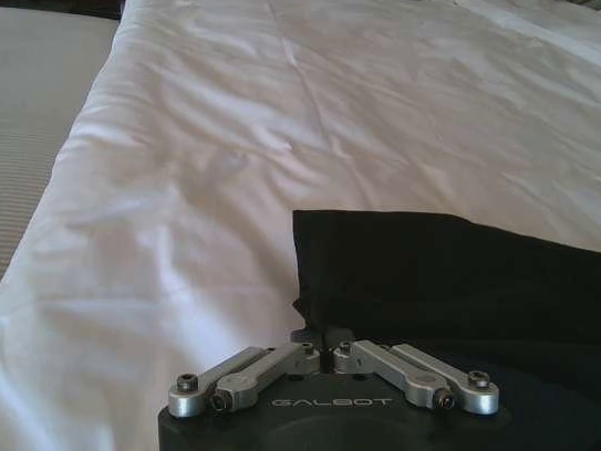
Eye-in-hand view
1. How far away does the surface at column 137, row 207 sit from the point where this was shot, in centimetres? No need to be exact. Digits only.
37
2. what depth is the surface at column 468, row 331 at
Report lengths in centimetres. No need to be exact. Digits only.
29
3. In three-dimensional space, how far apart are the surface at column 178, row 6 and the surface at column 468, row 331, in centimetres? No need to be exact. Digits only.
94
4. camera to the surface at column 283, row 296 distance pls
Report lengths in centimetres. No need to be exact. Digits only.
32
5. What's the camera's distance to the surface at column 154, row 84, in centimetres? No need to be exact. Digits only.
59
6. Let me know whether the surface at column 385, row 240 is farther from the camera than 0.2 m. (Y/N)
Y.
